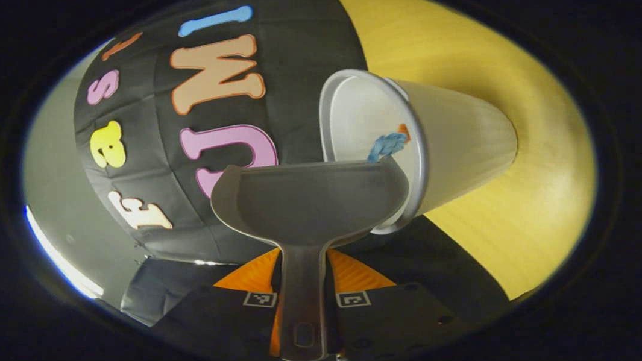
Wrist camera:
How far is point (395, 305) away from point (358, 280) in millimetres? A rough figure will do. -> 34 mm
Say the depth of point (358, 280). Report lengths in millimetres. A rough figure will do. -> 90 mm
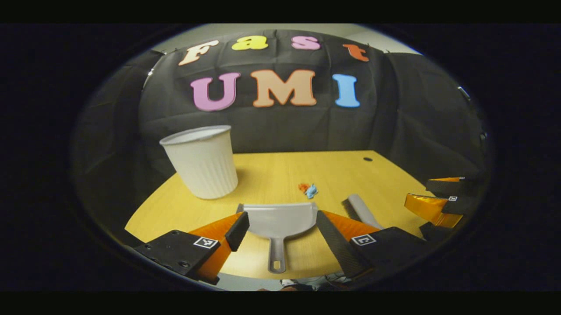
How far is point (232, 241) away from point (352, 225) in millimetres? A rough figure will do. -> 101 mm
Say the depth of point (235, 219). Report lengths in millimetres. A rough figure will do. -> 122 mm
